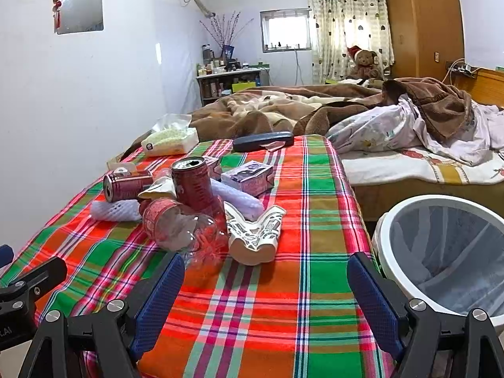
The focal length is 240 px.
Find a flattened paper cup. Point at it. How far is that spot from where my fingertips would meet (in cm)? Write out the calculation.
Where the fingertips would meet: pixel (265, 259), depth ≈ 12.9 cm
Flattened paper cup: pixel (255, 233), depth ≈ 25.7 cm
Forward = object depth − fingertip depth = 25.7 − 12.9 = 12.8 cm
Right of the fingertips ≈ -0.9 cm
Down from the fingertips ≈ 0.7 cm
Distance = √(forward² + right² + down²) = √(12.8² + (-0.9)² + 0.7²) = 12.9 cm
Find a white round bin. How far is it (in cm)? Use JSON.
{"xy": [455, 258], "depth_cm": 31.1}
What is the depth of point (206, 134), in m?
0.75
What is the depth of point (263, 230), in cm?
25.7
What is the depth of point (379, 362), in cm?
13.9
